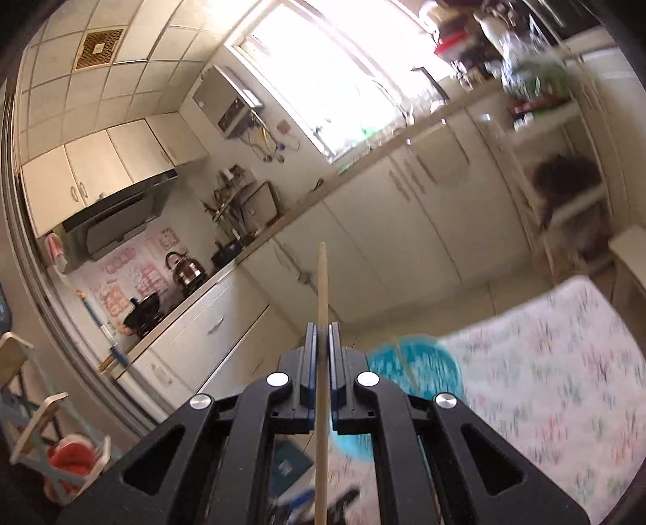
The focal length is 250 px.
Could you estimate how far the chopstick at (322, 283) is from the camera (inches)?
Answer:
6.2 inches.
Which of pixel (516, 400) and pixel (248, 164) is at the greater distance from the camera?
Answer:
Pixel (248, 164).
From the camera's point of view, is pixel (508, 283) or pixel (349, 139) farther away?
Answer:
Pixel (349, 139).
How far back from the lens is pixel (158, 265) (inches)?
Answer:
61.6 inches.
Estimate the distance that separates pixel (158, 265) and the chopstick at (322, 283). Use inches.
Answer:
73.9 inches.
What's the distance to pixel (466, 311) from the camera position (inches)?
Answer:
38.0 inches.
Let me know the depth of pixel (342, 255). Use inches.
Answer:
48.3 inches.
